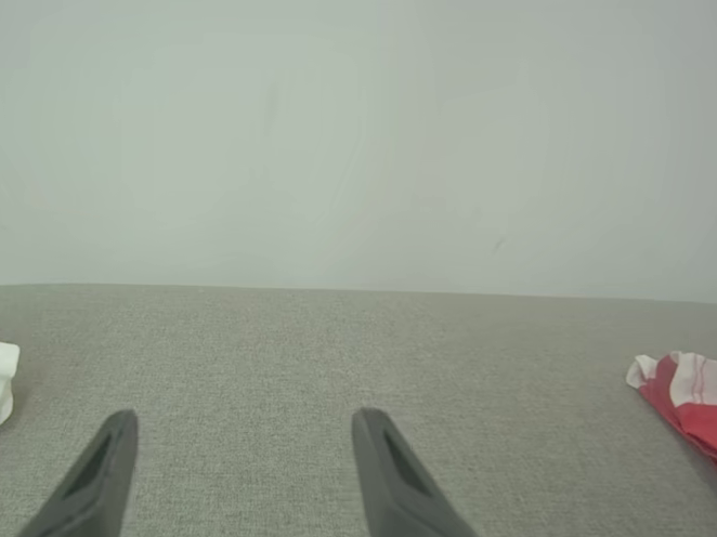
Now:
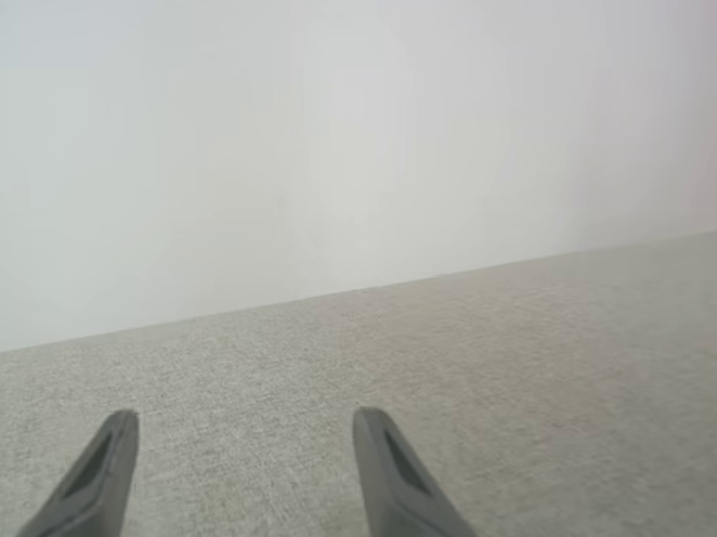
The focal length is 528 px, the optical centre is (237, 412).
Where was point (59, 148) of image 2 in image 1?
[353, 209]
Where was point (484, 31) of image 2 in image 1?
[695, 171]
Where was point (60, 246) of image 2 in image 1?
[332, 269]
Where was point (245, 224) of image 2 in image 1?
[461, 279]
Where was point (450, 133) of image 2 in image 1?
[646, 242]
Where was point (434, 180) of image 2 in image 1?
[624, 274]
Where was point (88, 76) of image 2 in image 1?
[386, 168]
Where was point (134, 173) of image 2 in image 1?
[395, 232]
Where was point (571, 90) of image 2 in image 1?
out of view
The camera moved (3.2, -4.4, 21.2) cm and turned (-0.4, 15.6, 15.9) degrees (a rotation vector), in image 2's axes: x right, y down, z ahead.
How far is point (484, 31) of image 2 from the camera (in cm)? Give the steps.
Same point in image 1: (695, 171)
Lens distortion: too large to triangulate
Depth by eye ~ 44.4 cm
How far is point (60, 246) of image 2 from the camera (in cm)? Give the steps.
Same point in image 1: (332, 269)
Lens distortion: small
With the camera's turn undone = (332, 269) rotated by (0.4, -15.6, -15.9) degrees = (146, 265)
Parallax in x = 146 - 60 = 86 px
Pixels from centre = 146 - 237 = -91 px
Depth = (focal length * move right - pixels from centre * move ahead) / parallax = (528 * 3.2 - (-91) * 21.2) / 86 = (1689.6 - (-1929.2)) / 86 = 3618.8 / 86 = 42.1 cm
